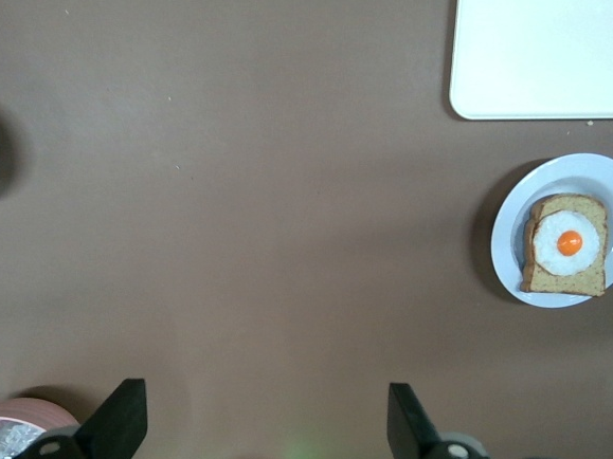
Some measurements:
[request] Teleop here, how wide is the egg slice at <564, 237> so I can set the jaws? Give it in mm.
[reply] 91 mm.
